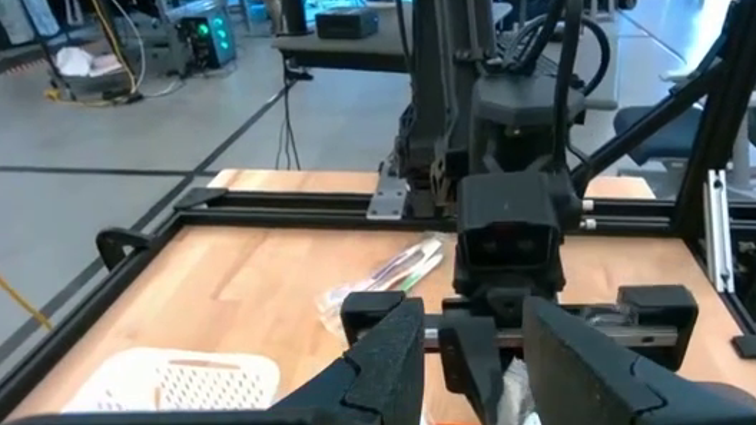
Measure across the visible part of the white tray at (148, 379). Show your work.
Actual span ≈ 14.7 cm
Opposite edges: (88, 379), (278, 379)
Span in pixels = 278 − 88 = 190 px
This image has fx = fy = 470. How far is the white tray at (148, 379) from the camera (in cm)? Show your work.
Distance = focal length × actual span ÷ span in pixels = 470 × 14.7 ÷ 190 = 36.4 cm
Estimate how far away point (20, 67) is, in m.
4.775
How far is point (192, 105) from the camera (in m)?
3.764
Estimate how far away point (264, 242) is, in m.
0.644
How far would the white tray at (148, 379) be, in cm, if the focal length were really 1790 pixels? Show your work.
Distance = focal length × actual span ÷ span in pixels = 1790 × 14.7 ÷ 190 = 138.5 cm
